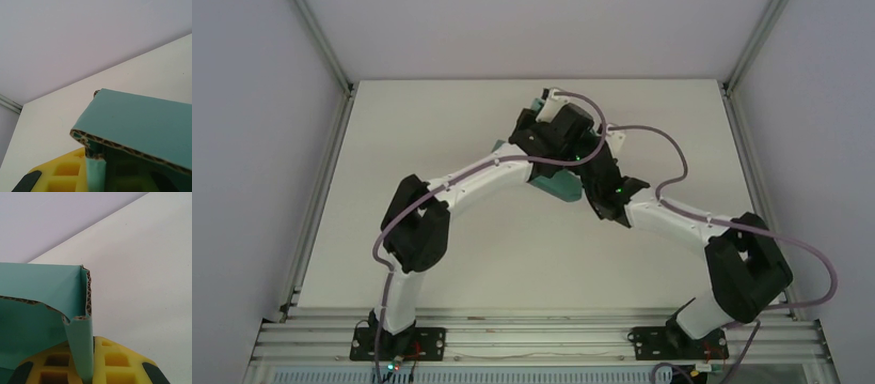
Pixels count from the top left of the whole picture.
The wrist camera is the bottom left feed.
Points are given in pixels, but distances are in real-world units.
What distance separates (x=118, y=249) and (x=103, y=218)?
15.3cm

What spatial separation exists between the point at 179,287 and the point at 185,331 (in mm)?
70

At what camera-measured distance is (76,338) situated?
55 millimetres

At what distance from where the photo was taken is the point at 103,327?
0.278 metres

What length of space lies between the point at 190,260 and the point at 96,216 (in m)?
0.285

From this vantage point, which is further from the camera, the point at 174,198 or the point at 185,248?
the point at 174,198

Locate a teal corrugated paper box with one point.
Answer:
(13, 324)

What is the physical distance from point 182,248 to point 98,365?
0.954 feet

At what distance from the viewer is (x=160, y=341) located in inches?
8.97

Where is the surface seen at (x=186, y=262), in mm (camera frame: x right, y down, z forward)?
(154, -44, 270)

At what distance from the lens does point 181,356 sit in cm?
20.8

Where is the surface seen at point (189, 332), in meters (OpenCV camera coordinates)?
(0.128, 0.062, 0.218)

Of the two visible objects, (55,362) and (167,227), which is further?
(167,227)

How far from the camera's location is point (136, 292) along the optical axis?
0.930 feet

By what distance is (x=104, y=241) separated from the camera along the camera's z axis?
393 mm

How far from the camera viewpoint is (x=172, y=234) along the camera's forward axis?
1.022 feet

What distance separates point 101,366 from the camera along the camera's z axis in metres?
0.062

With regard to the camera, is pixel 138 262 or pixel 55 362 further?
pixel 138 262
